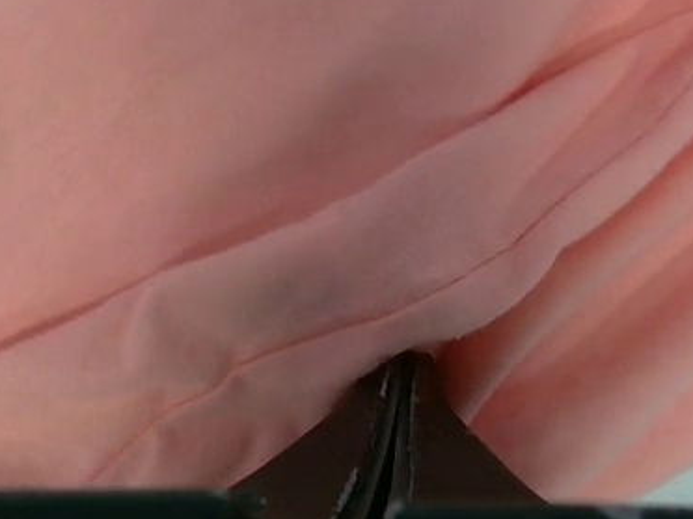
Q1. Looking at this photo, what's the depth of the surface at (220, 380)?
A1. 14.6 cm.

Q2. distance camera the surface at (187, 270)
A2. 13.9 cm.

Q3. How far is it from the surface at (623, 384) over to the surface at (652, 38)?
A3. 7.3 cm.

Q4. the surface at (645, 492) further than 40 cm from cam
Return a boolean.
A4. False

